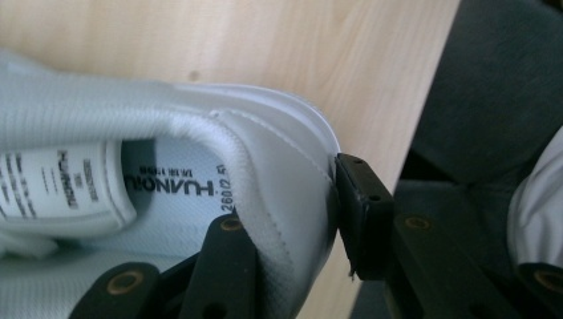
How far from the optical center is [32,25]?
182mm

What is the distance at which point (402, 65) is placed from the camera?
192 mm

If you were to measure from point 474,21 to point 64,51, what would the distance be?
14.20 inches

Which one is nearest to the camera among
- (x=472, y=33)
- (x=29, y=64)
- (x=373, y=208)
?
(x=373, y=208)

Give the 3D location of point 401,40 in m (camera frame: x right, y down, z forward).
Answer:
(0.080, -0.079, 0.190)

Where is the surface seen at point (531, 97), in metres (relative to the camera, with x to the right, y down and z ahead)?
(0.261, -0.065, 0.298)

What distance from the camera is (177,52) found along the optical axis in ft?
0.611

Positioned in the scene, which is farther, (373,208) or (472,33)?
(472,33)

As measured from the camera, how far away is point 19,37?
18.2 centimetres

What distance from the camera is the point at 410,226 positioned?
0.227ft

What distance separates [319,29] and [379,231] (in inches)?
6.07

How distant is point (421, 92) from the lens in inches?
7.62

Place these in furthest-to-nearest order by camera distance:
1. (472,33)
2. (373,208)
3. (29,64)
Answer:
1. (472,33)
2. (29,64)
3. (373,208)

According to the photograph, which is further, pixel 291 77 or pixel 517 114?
pixel 517 114

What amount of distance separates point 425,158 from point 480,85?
0.092 meters

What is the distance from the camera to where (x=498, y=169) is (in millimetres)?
313

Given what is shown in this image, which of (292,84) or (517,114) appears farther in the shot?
(517,114)

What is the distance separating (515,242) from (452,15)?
0.772 ft

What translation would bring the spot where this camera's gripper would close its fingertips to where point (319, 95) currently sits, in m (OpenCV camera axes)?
(0.015, -0.050, 0.078)

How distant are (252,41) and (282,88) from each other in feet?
0.116

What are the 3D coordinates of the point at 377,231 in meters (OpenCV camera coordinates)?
(0.024, 0.018, 0.073)

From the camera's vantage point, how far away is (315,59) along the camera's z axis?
189 millimetres

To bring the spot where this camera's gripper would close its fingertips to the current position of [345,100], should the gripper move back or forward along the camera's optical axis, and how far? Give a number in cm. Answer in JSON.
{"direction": "forward", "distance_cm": 7.9}

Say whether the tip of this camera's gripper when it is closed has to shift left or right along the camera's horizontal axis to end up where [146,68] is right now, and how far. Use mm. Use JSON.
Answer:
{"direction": "left", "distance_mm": 98}

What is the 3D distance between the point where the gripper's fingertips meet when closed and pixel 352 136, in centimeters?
9.3

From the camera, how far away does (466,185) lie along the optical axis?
32.6 cm
